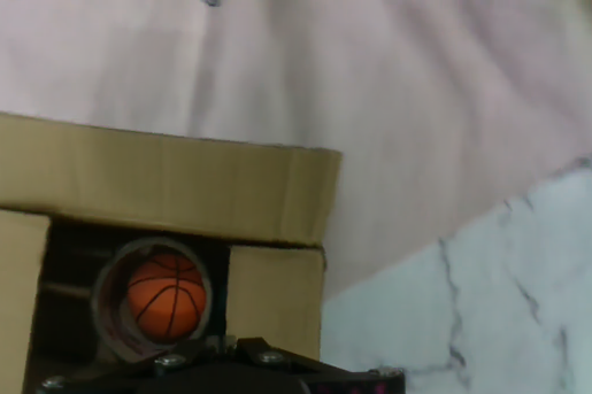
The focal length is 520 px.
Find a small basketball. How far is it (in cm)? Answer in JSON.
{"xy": [167, 296], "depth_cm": 35.8}
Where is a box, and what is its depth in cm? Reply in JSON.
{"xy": [50, 176], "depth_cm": 27.0}
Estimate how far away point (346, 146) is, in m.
0.425
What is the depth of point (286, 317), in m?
0.288
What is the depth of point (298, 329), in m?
0.287
